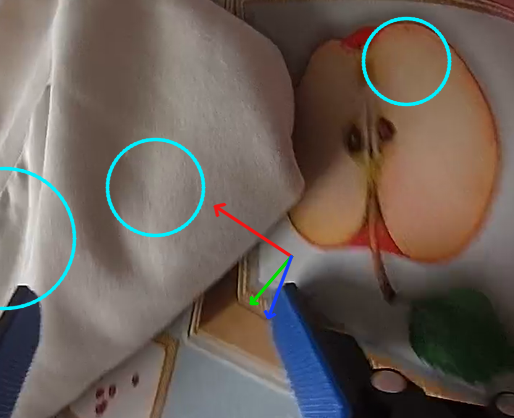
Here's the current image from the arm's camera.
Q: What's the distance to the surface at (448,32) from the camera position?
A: 10.3 cm
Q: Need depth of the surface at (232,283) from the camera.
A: 14.2 cm
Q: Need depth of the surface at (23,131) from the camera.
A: 21.4 cm
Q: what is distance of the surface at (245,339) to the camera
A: 13.7 cm
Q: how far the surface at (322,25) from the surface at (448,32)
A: 4.0 cm
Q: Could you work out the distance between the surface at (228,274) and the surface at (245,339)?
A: 2.2 cm
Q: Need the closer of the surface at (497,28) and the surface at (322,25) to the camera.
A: the surface at (497,28)
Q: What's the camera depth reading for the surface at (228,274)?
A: 14.3 cm
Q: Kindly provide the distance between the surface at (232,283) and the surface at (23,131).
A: 15.2 cm
